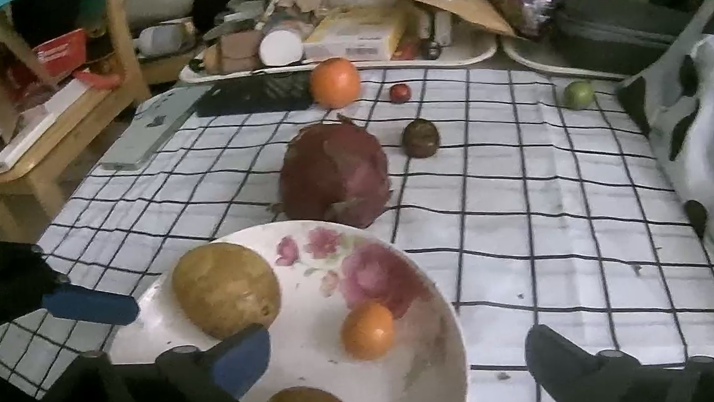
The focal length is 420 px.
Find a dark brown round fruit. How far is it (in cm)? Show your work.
Position in the image: (421, 140)
Opposite edges: (420, 119), (420, 158)
Size in pixels = 158 - 119 = 39 px
Actual size ≈ 3.3 cm
Distance from the camera = focal length × actual size / size in pixels = 420 × 3.3 / 39 = 35.5 cm
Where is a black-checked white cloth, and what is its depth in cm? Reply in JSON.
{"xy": [543, 212], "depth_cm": 28.7}
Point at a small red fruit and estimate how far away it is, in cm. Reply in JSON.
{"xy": [399, 92], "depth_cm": 40.1}
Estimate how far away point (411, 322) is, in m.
0.221
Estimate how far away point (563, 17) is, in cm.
40.2
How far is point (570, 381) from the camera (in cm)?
9.7
